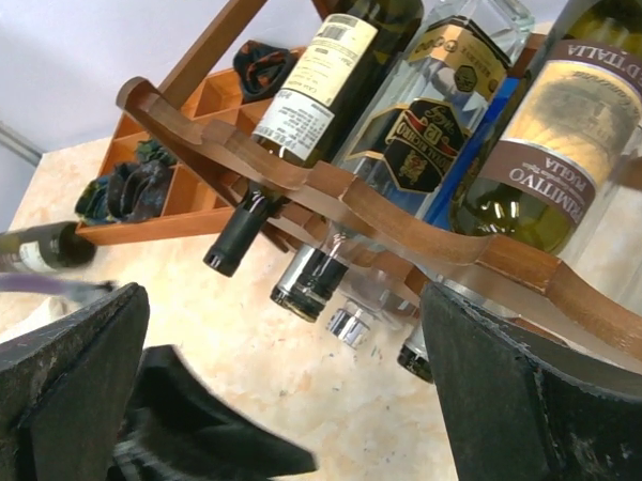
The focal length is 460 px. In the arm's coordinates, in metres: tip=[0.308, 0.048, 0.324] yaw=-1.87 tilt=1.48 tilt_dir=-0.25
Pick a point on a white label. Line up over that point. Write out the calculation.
White label: pixel (323, 64)
Spot straight below the gripper: (454, 443)
Error right in the image ≈ -0.020 m
Error up in the image ≈ 0.258 m
Image right, in the arm's axes = (cos(yaw), sin(yaw)) = (cos(-1.87), sin(-1.87)) = (-0.295, -0.956)
Image up, in the arm's axes = (-sin(yaw), cos(yaw)) = (0.956, -0.295)
Move = error right × image right + error up × image up = -0.020 × (-0.295, -0.956) + 0.258 × (0.956, -0.295) = (0.253, -0.057) m
Goal = tip + move = (0.308, 0.048) + (0.253, -0.057) = (0.561, -0.009) m
Distance to move = √(0.253² + (-0.057)²) = 0.259 m
Lined up before the move (within 0.02 m)? 0.259 ≥ 0.02, so no
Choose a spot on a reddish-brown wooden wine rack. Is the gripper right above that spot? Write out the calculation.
Reddish-brown wooden wine rack: pixel (346, 197)
Spot straight below the gripper: (454, 443)
Error right in the image ≈ 0.008 m (measured in the arm's xy plane; from this camera angle, the point appears left of the landing spot)
Error up in the image ≈ 0.070 m
Image right, in the arm's axes = (cos(yaw), sin(yaw)) = (cos(-1.87), sin(-1.87)) = (-0.295, -0.956)
Image up, in the arm's axes = (-sin(yaw), cos(yaw)) = (0.956, -0.295)
Move = error right × image right + error up × image up = 0.008 × (-0.295, -0.956) + 0.070 × (0.956, -0.295) = (0.065, -0.028) m
Goal = tip + move = (0.308, 0.048) + (0.065, -0.028) = (0.373, 0.020) m
Distance to move = √(0.065² + (-0.028)²) = 0.071 m
Lined up (within 0.02 m)? 0.071 ≥ 0.02, so no
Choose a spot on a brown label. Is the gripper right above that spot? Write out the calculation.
Brown label: pixel (571, 129)
Spot straight below the gripper: (454, 443)
Error right in the image ≈ 0.122 m
Error up in the image ≈ 0.122 m
Image right, in the arm's axes = (cos(yaw), sin(yaw)) = (cos(-1.87), sin(-1.87)) = (-0.295, -0.956)
Image up, in the arm's axes = (-sin(yaw), cos(yaw)) = (0.956, -0.295)
Move = error right × image right + error up × image up = 0.122 × (-0.295, -0.956) + 0.122 × (0.956, -0.295) = (0.081, -0.153) m
Goal = tip + move = (0.308, 0.048) + (0.081, -0.153) = (0.389, -0.105) m
Distance to move = √(0.081² + (-0.153)²) = 0.173 m
Lined up (within 0.02 m)? 0.173 ≥ 0.02, so no
